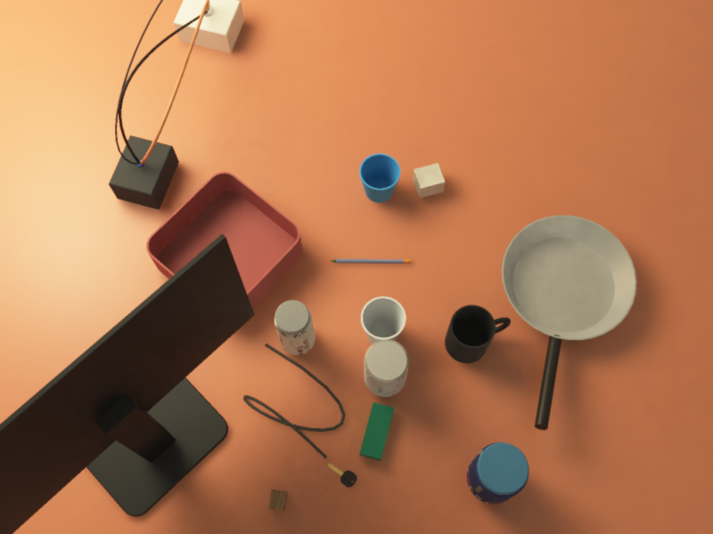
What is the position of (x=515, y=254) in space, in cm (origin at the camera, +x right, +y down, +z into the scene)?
(29.3, -2.2, 153.0)

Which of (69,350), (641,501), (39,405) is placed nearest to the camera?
(39,405)

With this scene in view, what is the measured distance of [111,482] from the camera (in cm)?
138.9

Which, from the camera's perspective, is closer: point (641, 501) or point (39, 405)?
point (39, 405)

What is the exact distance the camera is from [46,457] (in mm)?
1122

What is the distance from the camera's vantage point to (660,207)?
62.39 inches

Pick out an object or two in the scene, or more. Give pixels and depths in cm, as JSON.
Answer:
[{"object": "bin", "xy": [242, 230], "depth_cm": 156.7}, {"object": "cup", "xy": [382, 319], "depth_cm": 149.5}]

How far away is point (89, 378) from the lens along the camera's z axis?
1.050 meters

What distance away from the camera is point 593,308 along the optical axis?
150.6 centimetres

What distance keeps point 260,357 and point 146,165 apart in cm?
42.1

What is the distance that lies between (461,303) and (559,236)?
230 millimetres

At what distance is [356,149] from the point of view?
1634mm

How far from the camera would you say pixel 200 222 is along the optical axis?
1.573 meters

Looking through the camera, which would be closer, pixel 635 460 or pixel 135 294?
pixel 635 460

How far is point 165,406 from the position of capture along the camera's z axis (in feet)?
4.714

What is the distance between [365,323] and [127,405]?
1.487ft

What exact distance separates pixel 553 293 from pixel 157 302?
0.774 m

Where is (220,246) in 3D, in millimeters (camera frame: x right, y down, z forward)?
(-174, -27, 1065)
